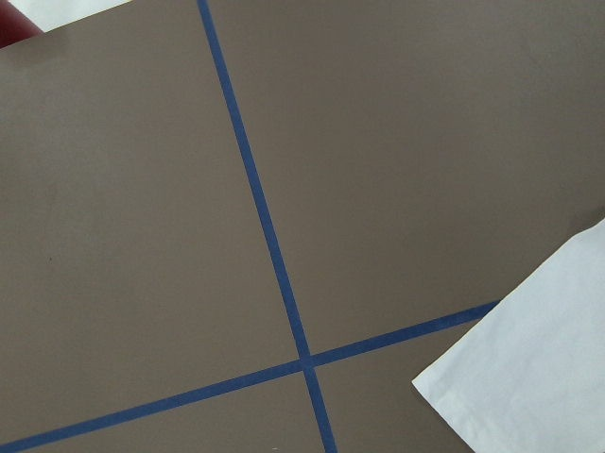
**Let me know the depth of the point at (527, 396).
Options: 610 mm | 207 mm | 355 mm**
355 mm

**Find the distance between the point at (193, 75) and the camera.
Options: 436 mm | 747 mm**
436 mm

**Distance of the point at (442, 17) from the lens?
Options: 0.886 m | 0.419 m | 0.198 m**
0.419 m

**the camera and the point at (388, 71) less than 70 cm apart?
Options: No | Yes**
Yes

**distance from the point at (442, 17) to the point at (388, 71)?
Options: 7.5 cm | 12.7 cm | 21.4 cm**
7.5 cm

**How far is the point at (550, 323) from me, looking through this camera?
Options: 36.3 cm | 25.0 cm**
36.3 cm

